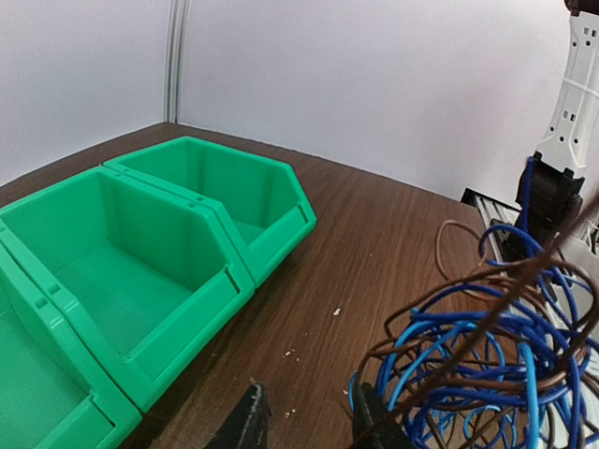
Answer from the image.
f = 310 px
I'd like the distance from the camera to pixel <151, 231>. I need it in millimeters. No need to be exact. Answer: 234 millimeters
What's the distance to pixel <316, 116> from the camera position? I need it in millimeters. No need to be exact. Answer: 595 millimeters
For this photo, is pixel <41, 331> or pixel <344, 97> closer to the camera? Answer: Pixel <41, 331>
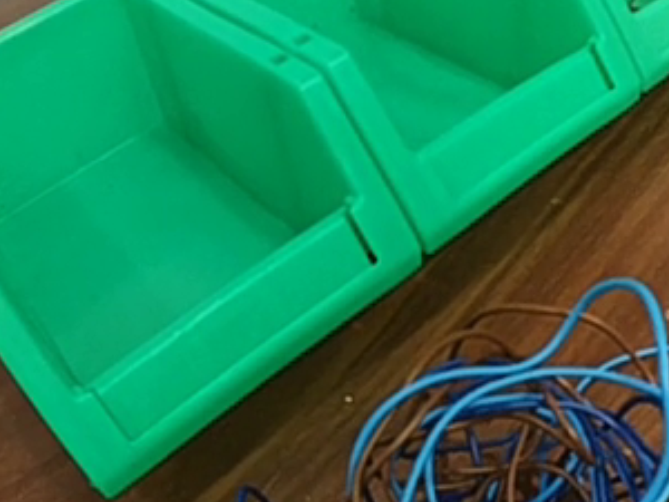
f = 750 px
I'd like the distance from the camera to pixel <525, 382>. I need it in millimeters. No need to be exact. Answer: 154 millimeters
What's the distance to pixel <438, 235> from the camera position? I need it in millimeters. No need to be exact. Answer: 231 millimeters
For this photo, is pixel <101, 219> or pixel <224, 362> closer to the camera? Answer: Pixel <224, 362>
